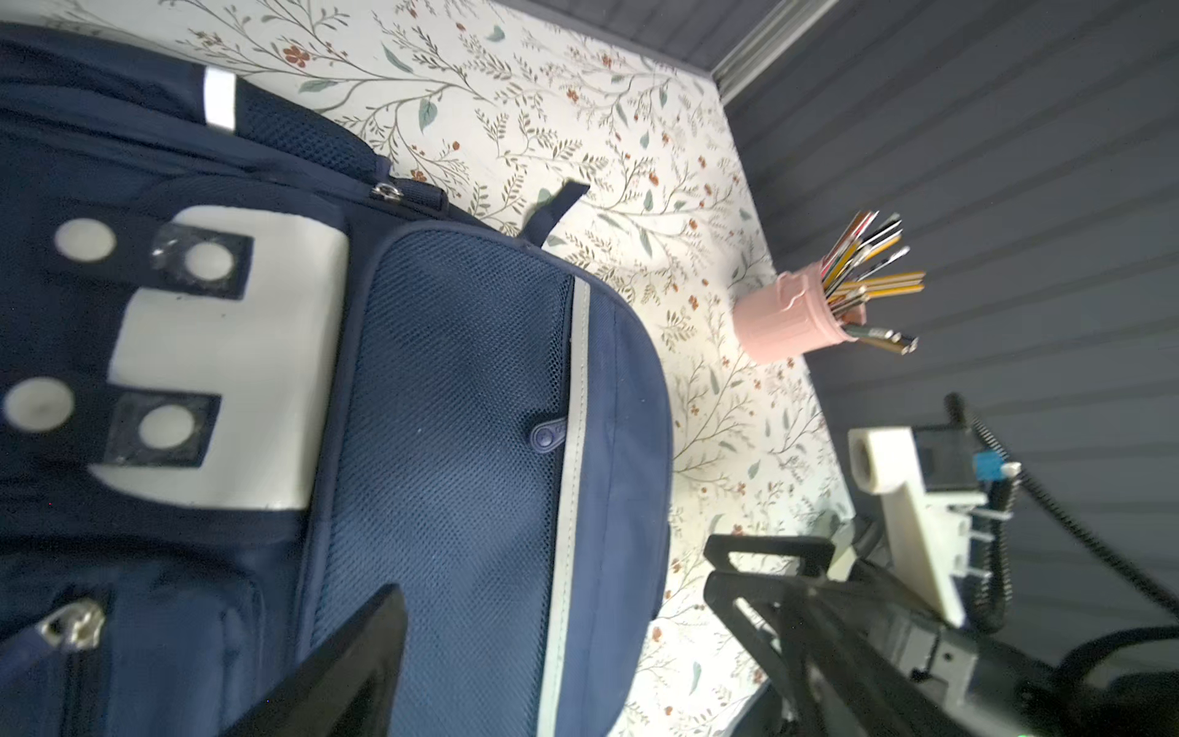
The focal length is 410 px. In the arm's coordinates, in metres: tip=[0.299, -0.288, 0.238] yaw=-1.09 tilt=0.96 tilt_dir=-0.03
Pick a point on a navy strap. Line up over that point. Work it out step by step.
Navy strap: pixel (546, 216)
Going straight down, the gripper lands at: (447, 569)
Gap right in the image ≈ 0.096 m
Gap up in the image ≈ 0.271 m
Image right, in the arm's axes = (cos(yaw), sin(yaw)) = (cos(-1.09), sin(-1.09)) = (0.462, -0.887)
Image up, in the arm's axes = (-sin(yaw), cos(yaw)) = (0.887, 0.462)
Move = gap right * image right + gap up * image up = 0.096 * (0.462, -0.887) + 0.271 * (0.887, 0.462) = (0.285, 0.040) m
Target = tip + move = (0.299, -0.288) + (0.285, 0.040) = (0.584, -0.248) m
Distance to move = sqrt(0.285^2 + 0.040^2) = 0.288 m
Already lined up (within 0.02 m)? 0.288 >= 0.02, so no
